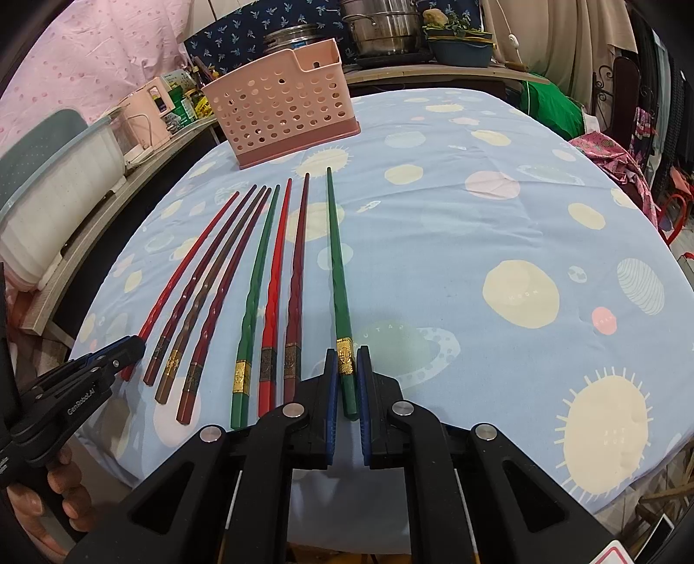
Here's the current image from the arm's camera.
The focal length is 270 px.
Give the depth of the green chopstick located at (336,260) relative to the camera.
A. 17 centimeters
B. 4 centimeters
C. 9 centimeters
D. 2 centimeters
A. 17 centimeters
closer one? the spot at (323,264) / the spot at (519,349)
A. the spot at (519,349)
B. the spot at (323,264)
A. the spot at (519,349)
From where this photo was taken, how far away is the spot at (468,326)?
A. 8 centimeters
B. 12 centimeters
B. 12 centimeters
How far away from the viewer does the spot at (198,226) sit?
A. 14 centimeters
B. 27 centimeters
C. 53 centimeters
B. 27 centimeters
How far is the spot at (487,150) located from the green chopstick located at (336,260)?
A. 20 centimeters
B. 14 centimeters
A. 20 centimeters
